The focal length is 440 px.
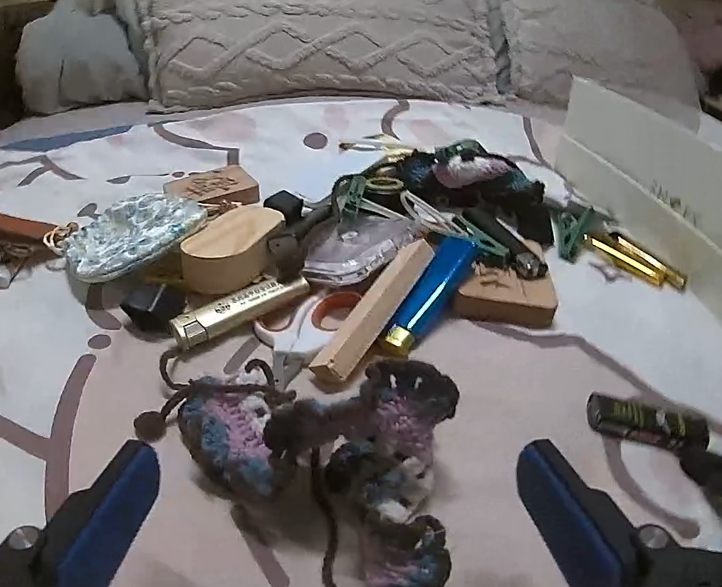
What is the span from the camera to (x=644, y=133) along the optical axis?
12.45 inches

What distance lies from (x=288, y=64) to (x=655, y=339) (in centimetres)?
68.3

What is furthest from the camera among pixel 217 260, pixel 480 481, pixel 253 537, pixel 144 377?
pixel 217 260

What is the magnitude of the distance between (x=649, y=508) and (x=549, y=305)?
0.124 m

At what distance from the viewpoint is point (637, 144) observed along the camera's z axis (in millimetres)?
328

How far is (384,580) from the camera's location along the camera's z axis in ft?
0.356

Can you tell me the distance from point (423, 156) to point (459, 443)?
0.246 meters

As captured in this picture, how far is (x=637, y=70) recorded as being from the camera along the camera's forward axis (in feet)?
2.640

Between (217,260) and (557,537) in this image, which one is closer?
(557,537)

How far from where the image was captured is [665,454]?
16.2 centimetres

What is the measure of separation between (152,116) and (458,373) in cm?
68.4

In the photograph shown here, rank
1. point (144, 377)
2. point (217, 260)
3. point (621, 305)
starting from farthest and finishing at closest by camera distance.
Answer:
point (621, 305)
point (217, 260)
point (144, 377)

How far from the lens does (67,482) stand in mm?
133

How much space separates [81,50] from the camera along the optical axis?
60.1 cm

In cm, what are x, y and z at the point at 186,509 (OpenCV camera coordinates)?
(-6.4, 7.9, 13.7)

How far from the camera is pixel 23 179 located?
0.360 meters

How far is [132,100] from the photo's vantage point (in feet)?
2.370

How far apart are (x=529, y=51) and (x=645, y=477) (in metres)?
0.864

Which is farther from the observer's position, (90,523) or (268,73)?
(268,73)

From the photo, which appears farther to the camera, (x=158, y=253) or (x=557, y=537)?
(x=158, y=253)

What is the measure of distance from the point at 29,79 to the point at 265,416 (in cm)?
85.9

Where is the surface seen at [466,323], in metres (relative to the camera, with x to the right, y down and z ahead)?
(0.058, 0.016, 0.235)

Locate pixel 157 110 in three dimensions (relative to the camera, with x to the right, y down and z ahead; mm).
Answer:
(-349, -325, 656)
